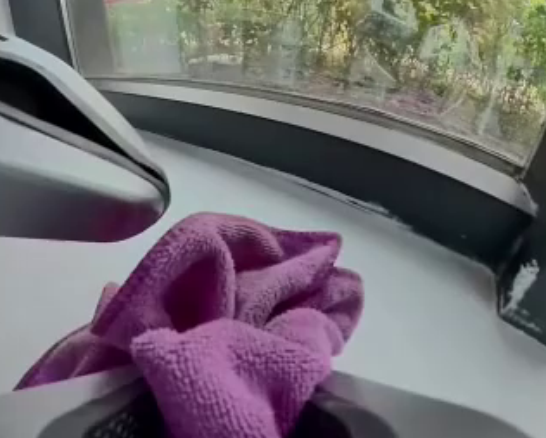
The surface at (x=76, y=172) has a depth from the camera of 5.6 cm.
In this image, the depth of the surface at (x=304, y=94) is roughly 27.9 cm.
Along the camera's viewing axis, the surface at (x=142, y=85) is 35.6 cm out.
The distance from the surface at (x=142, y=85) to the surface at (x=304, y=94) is 26.4 cm.
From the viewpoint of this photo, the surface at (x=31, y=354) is 9.8 cm away.
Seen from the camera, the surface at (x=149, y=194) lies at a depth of 7.5 cm.
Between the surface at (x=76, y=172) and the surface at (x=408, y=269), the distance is 18.5 cm.
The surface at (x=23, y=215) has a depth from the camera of 4.8 cm.
